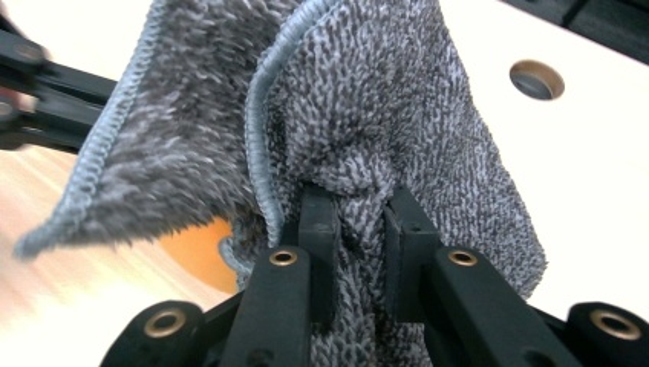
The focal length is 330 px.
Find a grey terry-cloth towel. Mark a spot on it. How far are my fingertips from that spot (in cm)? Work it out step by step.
Where the fingertips would meet: pixel (350, 202), depth ≈ 11.2 cm
Grey terry-cloth towel: pixel (273, 98), depth ≈ 8.1 cm
Forward = object depth − fingertip depth = 8.1 − 11.2 = -3.1 cm
Right of the fingertips ≈ -2.1 cm
Down from the fingertips ≈ -2.7 cm
Distance = √(forward² + right² + down²) = √((-3.1)² + (-2.1)² + (-2.7)²) = 4.6 cm
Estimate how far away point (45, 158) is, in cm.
25.0
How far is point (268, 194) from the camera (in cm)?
8.9
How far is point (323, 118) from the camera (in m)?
0.081
